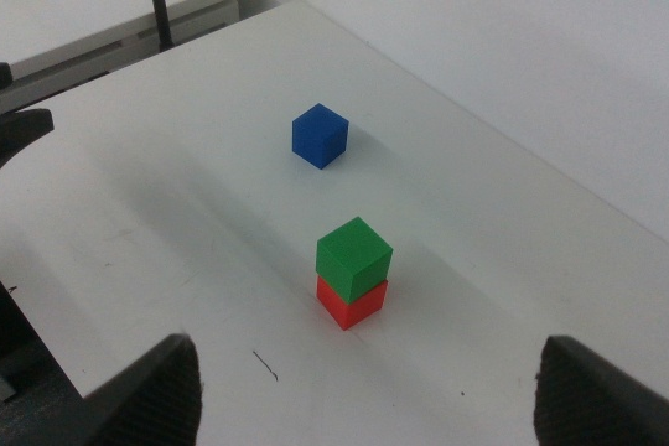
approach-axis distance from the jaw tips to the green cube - 36 centimetres
